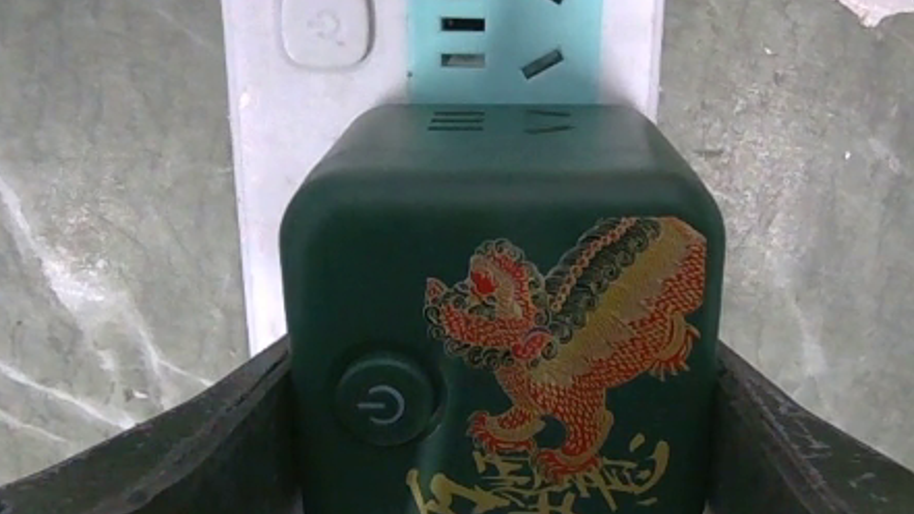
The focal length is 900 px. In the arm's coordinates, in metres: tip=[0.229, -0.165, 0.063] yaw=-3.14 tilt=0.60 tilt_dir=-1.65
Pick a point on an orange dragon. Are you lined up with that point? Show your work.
Orange dragon: pixel (575, 330)
Where the gripper would land if lowered vertically: (514, 348)
Offset right in the picture ≈ 0.007 m
Offset up in the picture ≈ 0.017 m
Picture right, in the arm's axes = (cos(yaw), sin(yaw)) = (cos(-3.14), sin(-3.14)) = (-1.000, -0.002)
Picture up, in the arm's axes = (-sin(yaw), cos(yaw)) = (0.002, -1.000)
Move = offset right * picture right + offset up * picture up = 0.007 * (-1.000, -0.002) + 0.017 * (0.002, -1.000) = (-0.007, -0.017) m
Goal = tip + move = (0.229, -0.165) + (-0.007, -0.017) = (0.222, -0.182) m
Distance to move = sqrt((-0.007)^2 + (-0.017)^2) = 0.018 m
Lined up (within 0.02 m)? 0.018 < 0.02, so yes
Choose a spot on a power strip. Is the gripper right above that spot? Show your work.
Power strip: pixel (367, 25)
Where the gripper would land if lowered vertically: (514, 348)
Offset right in the picture ≈ -0.025 m
Offset up in the picture ≈ 0.051 m
Picture right, in the arm's axes = (cos(yaw), sin(yaw)) = (cos(-3.14), sin(-3.14)) = (-1.000, -0.002)
Picture up, in the arm's axes = (-sin(yaw), cos(yaw)) = (0.002, -1.000)
Move = offset right * picture right + offset up * picture up = -0.025 * (-1.000, -0.002) + 0.051 * (0.002, -1.000) = (0.025, -0.051) m
Goal = tip + move = (0.229, -0.165) + (0.025, -0.051) = (0.254, -0.216) m
Distance to move = sqrt(0.025^2 + (-0.051)^2) = 0.057 m
Lined up (within 0.02 m)? 0.057 >= 0.02, so no
